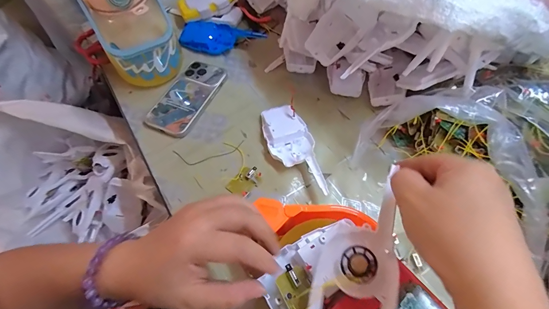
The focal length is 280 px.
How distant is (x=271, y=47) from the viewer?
505 millimetres

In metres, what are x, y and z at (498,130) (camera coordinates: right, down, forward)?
(0.232, -0.025, 0.293)

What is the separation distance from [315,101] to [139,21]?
27.7cm

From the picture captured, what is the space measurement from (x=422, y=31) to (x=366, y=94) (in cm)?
11.4

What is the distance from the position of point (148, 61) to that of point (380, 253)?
16.05 inches

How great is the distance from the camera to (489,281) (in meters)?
0.139

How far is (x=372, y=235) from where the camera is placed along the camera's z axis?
8.92 inches

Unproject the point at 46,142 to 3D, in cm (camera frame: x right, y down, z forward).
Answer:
(-47.2, -2.5, 58.7)

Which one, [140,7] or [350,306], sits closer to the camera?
[350,306]

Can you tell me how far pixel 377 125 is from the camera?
1.157 feet

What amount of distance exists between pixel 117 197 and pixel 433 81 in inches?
20.93

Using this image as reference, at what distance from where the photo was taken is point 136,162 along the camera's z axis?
48.0 centimetres

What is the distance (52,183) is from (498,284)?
2.272ft

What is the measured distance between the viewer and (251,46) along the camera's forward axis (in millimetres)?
522

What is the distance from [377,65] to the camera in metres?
0.452

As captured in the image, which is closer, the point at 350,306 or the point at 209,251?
the point at 209,251

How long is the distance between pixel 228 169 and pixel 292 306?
0.690ft

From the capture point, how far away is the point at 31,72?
687mm

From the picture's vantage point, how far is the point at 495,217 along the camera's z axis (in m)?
0.148

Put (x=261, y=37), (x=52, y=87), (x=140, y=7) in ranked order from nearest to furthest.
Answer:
(x=140, y=7)
(x=261, y=37)
(x=52, y=87)

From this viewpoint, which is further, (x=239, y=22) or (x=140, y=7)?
(x=239, y=22)

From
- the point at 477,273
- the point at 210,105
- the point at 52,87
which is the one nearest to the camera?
the point at 477,273

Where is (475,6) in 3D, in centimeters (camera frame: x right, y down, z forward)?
(19.0, -14.1, 26.9)
